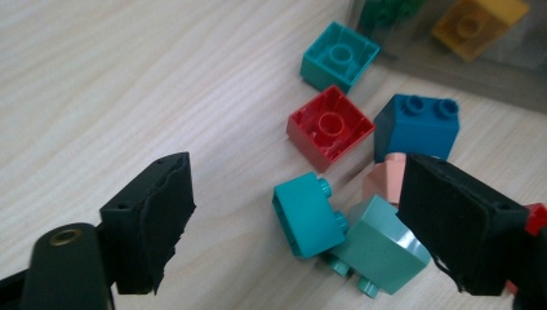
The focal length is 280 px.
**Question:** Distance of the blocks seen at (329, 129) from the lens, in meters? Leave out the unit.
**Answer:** 0.15

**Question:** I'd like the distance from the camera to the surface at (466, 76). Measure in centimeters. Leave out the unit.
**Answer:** 17

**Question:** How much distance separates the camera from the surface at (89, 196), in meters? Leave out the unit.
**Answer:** 0.15

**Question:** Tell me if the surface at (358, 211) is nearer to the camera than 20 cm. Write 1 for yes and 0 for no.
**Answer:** 1

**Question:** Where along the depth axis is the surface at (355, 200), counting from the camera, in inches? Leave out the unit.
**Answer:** 6

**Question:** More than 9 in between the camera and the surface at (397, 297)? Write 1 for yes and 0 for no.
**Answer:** 0

